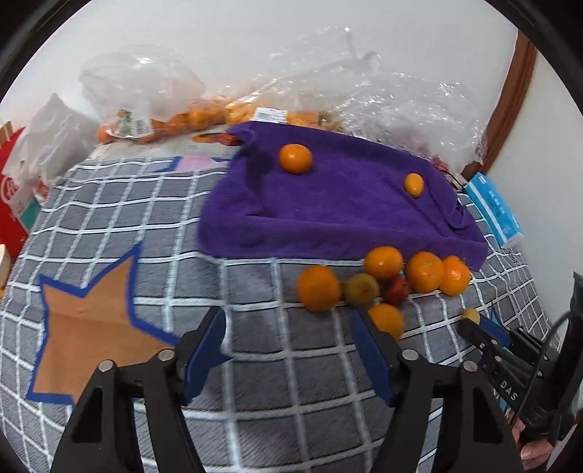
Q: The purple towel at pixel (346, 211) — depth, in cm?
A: 23.8 centimeters
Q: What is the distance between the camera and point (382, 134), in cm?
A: 33.1 centimeters
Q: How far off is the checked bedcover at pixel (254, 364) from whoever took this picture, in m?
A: 0.129 meters
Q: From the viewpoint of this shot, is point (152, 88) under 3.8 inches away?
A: no
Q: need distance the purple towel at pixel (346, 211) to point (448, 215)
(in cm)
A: 18.6 centimeters
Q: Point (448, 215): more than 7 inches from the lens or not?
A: yes
